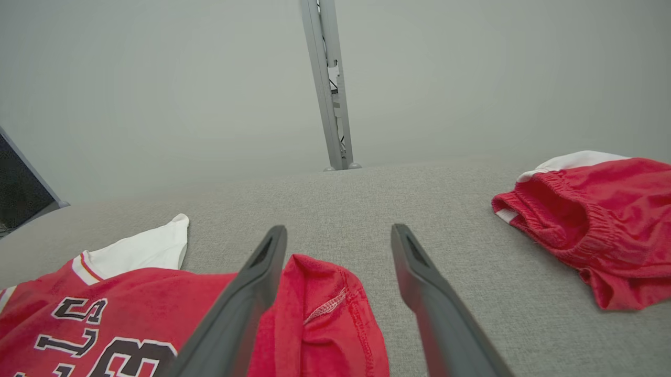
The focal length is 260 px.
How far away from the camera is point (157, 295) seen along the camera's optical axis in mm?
206

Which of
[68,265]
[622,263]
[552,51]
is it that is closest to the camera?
[622,263]

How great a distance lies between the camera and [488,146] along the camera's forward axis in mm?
680

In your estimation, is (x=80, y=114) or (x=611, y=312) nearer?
(x=611, y=312)

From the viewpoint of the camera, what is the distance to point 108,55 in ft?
2.016

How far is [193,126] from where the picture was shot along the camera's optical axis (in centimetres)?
70.5

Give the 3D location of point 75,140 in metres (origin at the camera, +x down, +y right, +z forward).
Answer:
(-0.204, -0.773, 0.749)

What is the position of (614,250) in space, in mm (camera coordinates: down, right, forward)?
(29, 196, 171)

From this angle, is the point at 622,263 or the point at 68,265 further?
the point at 68,265

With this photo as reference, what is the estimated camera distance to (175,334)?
19.4 centimetres

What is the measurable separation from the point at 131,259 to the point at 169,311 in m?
0.144

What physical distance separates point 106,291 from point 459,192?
1.266 feet

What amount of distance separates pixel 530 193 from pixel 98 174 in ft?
3.633

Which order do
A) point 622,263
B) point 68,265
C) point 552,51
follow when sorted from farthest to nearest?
point 552,51 → point 68,265 → point 622,263

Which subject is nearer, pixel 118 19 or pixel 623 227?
pixel 623 227

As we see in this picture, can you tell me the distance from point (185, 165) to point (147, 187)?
178mm

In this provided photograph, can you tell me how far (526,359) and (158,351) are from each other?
260 millimetres

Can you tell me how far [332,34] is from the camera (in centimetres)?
57.2

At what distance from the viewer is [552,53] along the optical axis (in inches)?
21.53

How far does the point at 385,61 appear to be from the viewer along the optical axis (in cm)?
59.0

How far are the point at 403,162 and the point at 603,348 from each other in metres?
0.614

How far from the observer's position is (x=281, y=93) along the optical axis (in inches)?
25.40

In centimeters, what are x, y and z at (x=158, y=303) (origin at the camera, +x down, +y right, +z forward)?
(7.6, -14.0, 20.4)
